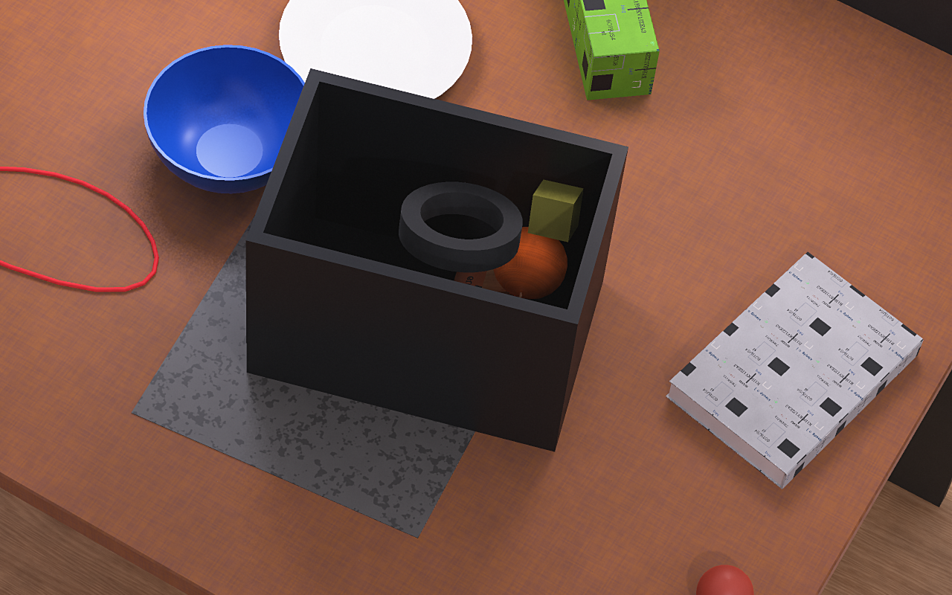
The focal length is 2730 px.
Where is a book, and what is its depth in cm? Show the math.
Position in the image: (794, 369)
Edge pixels: (741, 314), (849, 423)
Size in the image = √((849 − 741)² + (423 − 314)²) = 153 px
Real size ≈ 14.8 cm
Distance = focal length × real size / size in the image = 2730 × 14.8 / 153 = 264.1 cm
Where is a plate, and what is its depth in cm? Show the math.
Position in the image: (379, 42)
Edge pixels: (280, 49), (471, 49)
Size in the image = 471 − 280 = 191 px
Real size ≈ 19.3 cm
Distance = focal length × real size / size in the image = 2730 × 19.3 / 191 = 275.9 cm
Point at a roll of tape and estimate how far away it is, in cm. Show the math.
Position in the image: (455, 249)
Edge pixels: (400, 219), (520, 234)
Size in the image = √((520 − 400)² + (234 − 219)²) = 121 px
Real size ≈ 10.9 cm
Distance = focal length × real size / size in the image = 2730 × 10.9 / 121 = 245.9 cm
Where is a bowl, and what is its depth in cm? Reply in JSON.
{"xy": [222, 116], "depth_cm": 272.7}
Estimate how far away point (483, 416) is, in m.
2.527
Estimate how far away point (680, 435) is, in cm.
256.7
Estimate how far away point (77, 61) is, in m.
2.762
